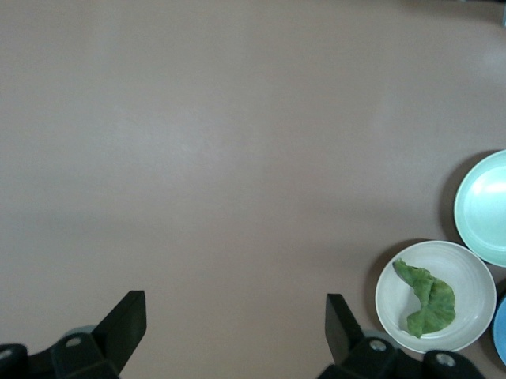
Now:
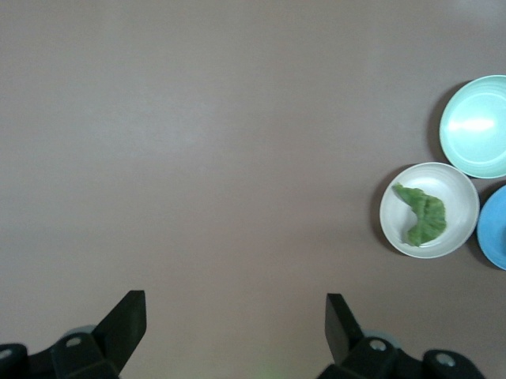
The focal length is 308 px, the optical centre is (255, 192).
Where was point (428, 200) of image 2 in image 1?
[434, 285]
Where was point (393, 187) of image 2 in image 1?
[394, 263]
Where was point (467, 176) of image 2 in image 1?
[484, 262]
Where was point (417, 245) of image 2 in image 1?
[418, 335]
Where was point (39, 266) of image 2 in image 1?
out of view
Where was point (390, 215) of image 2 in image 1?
[387, 296]
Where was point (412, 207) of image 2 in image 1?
[415, 289]
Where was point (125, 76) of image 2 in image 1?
[105, 107]
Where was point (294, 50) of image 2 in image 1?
[294, 96]
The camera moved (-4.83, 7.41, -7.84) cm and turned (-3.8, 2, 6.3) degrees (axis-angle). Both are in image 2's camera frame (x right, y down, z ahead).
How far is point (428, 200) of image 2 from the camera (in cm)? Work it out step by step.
Same point in image 1: (434, 285)
Lens distortion: small
Without the rotation = (434, 285) rotated by (3.8, -2, -6.3) degrees = (425, 243)
Parallax in y = 243 - 200 = 43 px
Pixels from centre = 243 - 192 = 51 px
Depth = (focal length * move down - pixels from centre * move ahead) / parallax = (308 * 7.41 - 51 * (-7.84)) / 43 = (2282.28 - (-399.84)) / 43 = 2682.12 / 43 = 62.4 cm
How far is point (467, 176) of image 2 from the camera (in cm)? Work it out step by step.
Same point in image 1: (484, 262)
Lens distortion: small
Without the rotation = (484, 262) rotated by (3.8, -2, -6.3) degrees = (471, 215)
Parallax in y = 215 - 176 = 39 px
Pixels from centre = 215 - 192 = 23 px
Depth = (focal length * move down - pixels from centre * move ahead) / parallax = (308 * 7.41 - 23 * (-7.84)) / 39 = (2282.28 - (-180.32)) / 39 = 2462.6 / 39 = 63.1 cm
